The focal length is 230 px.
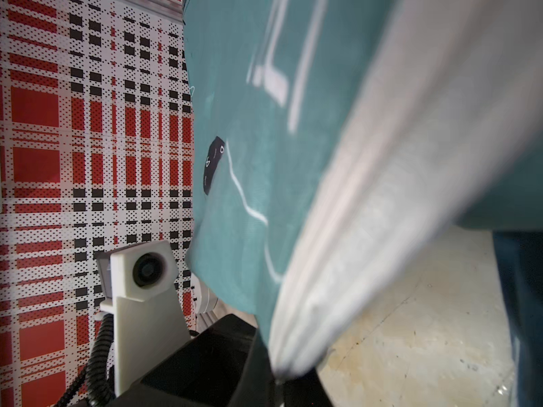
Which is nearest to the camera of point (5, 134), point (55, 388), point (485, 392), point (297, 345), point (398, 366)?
point (297, 345)

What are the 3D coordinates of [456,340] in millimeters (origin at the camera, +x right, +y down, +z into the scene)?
(116, 80, 142)

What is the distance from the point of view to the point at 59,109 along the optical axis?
0.519 meters

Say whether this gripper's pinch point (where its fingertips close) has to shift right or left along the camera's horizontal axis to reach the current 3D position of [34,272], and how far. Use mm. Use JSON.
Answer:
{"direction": "left", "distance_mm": 514}

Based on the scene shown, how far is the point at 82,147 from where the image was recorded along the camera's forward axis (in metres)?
0.543

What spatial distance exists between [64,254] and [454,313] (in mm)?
705

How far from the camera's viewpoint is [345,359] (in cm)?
21.4

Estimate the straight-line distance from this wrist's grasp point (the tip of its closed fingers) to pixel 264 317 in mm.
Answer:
16

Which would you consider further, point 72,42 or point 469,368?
point 72,42

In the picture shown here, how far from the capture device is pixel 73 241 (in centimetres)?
53.7

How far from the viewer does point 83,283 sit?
550 millimetres

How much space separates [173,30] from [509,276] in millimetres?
814

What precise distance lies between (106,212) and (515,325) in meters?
0.706

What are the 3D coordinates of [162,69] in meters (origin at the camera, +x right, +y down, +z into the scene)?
(-0.299, -0.344, 0.629)

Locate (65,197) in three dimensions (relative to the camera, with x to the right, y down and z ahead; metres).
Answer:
(-0.471, -0.013, 0.528)

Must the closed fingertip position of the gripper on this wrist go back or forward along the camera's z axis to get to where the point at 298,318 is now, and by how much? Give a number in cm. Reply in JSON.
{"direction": "back", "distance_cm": 2.1}

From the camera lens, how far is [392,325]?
176 mm

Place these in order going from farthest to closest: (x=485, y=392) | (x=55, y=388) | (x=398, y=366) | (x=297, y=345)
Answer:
(x=55, y=388) → (x=398, y=366) → (x=485, y=392) → (x=297, y=345)

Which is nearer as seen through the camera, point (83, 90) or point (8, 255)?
point (8, 255)

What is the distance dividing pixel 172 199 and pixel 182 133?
0.184 meters

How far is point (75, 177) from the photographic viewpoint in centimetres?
53.7

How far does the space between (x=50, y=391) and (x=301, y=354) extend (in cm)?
77.4

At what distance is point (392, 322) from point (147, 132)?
2.202 ft

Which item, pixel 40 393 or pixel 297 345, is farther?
pixel 40 393

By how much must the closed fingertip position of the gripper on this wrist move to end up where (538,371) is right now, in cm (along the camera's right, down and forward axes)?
(12.5, 2.5, 1.1)

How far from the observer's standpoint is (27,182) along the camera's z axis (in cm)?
49.1

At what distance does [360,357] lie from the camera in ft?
0.659
